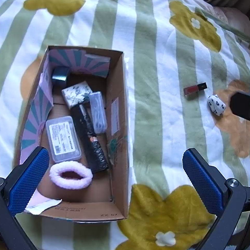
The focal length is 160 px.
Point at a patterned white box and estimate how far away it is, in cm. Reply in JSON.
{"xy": [76, 94], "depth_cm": 34.7}
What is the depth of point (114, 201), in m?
0.248
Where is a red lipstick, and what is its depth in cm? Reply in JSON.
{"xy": [195, 89], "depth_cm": 43.7}
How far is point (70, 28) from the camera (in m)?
0.439
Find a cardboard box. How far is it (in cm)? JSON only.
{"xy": [118, 110], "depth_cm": 29.3}
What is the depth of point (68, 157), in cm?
27.8
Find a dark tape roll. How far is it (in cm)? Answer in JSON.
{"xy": [59, 75], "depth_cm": 34.4}
